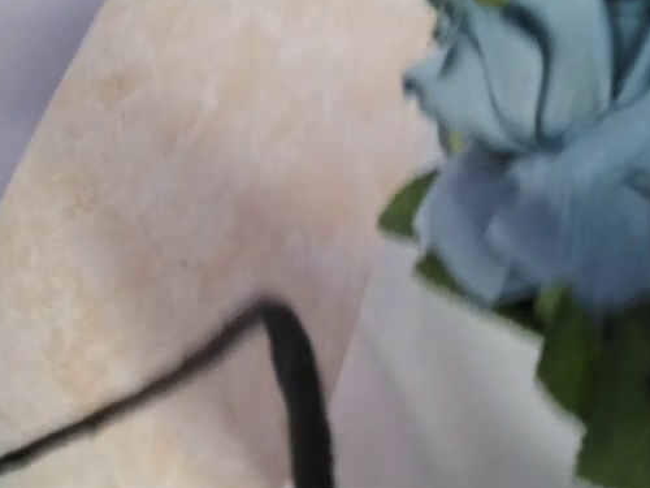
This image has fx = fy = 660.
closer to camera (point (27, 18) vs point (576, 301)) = point (576, 301)
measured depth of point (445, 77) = 17.4 cm
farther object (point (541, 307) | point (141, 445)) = point (141, 445)
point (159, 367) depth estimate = 36.3 cm
